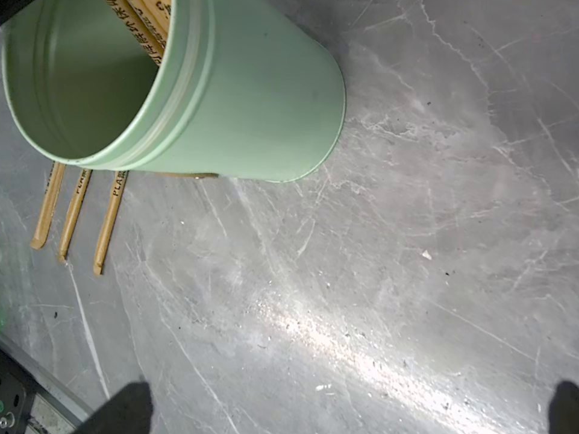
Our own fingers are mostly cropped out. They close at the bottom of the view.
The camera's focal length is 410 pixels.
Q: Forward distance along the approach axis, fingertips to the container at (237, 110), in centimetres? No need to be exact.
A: 11 cm
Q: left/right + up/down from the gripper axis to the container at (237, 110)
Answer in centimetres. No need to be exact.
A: 5 cm to the left, 3 cm up
